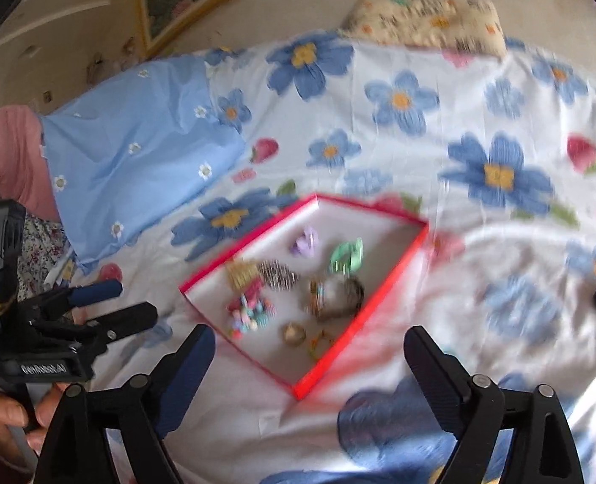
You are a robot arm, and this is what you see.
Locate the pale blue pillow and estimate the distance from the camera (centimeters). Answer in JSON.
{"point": [133, 151], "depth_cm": 71.5}
